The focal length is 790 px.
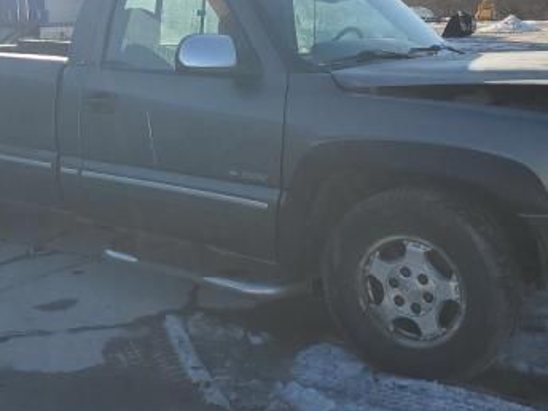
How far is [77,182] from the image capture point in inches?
178

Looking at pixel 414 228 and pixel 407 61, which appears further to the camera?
pixel 407 61

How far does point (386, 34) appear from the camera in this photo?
433 cm

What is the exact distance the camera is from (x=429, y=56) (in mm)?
4173

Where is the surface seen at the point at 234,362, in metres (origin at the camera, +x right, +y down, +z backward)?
(-0.19, 0.74, -3.75)

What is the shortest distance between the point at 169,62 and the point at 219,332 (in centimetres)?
144

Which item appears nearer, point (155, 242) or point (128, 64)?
point (128, 64)

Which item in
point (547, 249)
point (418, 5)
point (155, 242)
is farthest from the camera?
point (418, 5)

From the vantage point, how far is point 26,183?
4.82 metres

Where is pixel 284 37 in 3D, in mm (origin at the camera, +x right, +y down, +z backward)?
(49, -812, -3801)

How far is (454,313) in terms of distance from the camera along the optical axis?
3397mm

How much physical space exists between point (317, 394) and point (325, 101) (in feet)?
4.20

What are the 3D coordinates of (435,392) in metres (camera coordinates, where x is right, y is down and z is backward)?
(0.69, 0.79, -3.43)

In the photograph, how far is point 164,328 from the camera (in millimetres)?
4121

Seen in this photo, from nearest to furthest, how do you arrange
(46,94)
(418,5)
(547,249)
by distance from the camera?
(547,249) → (46,94) → (418,5)

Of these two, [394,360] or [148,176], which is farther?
[148,176]

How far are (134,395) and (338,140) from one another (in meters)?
1.41

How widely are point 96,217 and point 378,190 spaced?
70.5 inches

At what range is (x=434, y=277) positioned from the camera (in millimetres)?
3396

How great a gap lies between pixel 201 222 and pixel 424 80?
1346 millimetres

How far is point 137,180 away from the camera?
4.22m

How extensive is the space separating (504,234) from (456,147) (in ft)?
1.37

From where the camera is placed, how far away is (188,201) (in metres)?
4.02
